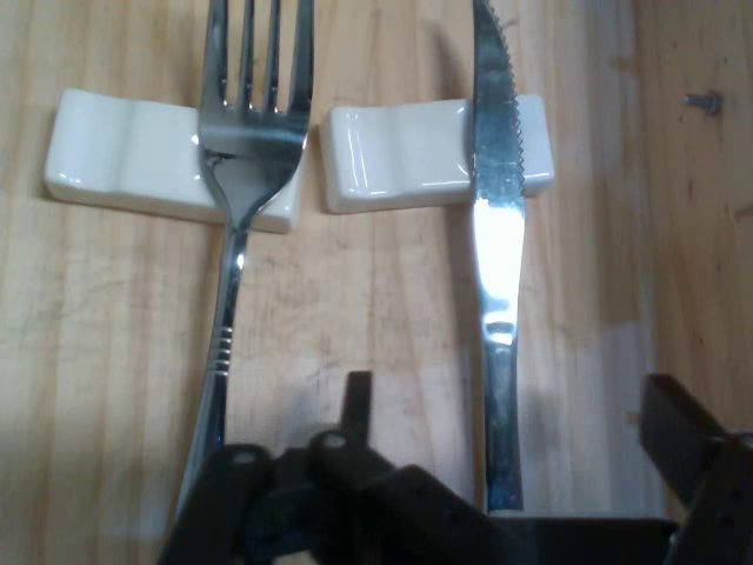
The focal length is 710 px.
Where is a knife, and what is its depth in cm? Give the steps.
Pixel: (498, 152)
Endpoints: (475, 256), (521, 256)
Size in pixels = 521 - 475 = 46 px
True size: about 1.6 cm
Distance from the camera = focal length * true size / size in pixels = 710 * 1.6 / 46 = 24.7 cm
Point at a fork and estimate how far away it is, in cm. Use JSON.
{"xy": [252, 146], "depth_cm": 21.7}
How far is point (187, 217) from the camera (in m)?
0.230
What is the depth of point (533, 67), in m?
0.265
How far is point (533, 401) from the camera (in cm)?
24.3
